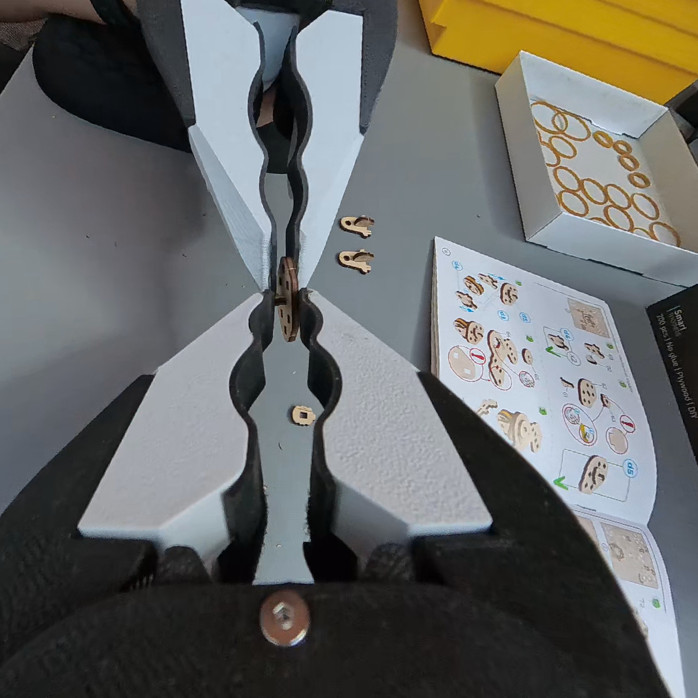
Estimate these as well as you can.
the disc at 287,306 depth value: 15.0 centimeters
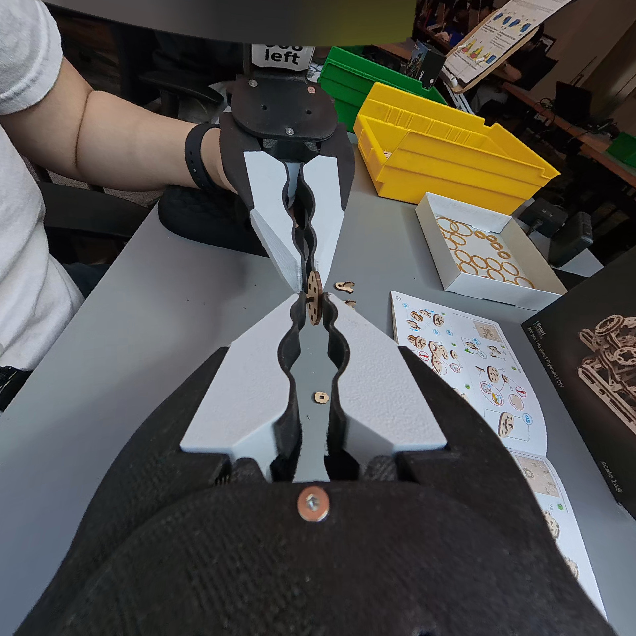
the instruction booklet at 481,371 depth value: 26.1 centimeters
